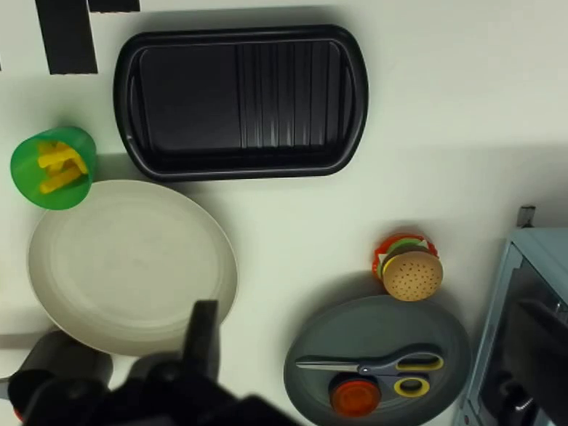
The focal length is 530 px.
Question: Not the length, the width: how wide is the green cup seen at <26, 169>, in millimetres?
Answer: 81 mm.

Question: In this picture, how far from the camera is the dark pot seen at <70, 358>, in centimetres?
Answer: 66.6 cm.

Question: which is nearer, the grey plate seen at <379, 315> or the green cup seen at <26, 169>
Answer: The green cup.

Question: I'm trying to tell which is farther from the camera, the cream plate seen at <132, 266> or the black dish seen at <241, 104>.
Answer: The cream plate.

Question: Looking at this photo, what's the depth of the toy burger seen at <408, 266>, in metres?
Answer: 0.602 m.

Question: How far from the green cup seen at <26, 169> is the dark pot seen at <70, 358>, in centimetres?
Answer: 25.3 cm.

